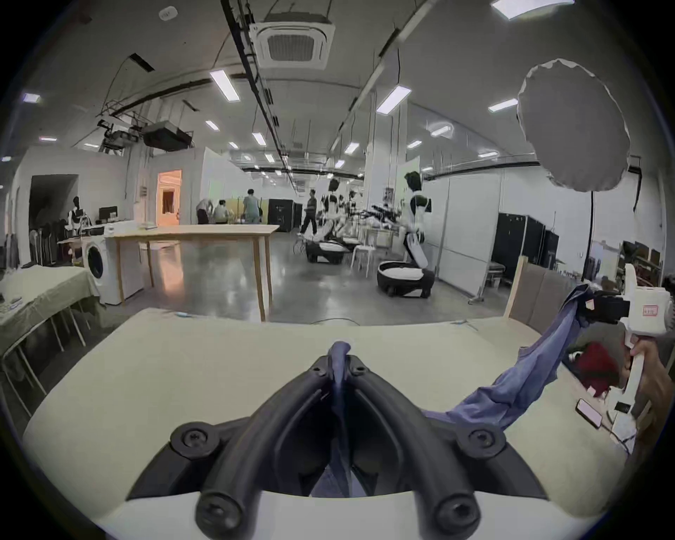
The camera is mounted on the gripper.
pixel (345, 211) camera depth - 3.50 m.
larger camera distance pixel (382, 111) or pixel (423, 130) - Pixel (423, 130).
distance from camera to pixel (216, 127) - 5.42 m.
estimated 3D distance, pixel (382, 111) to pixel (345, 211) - 2.56 m.
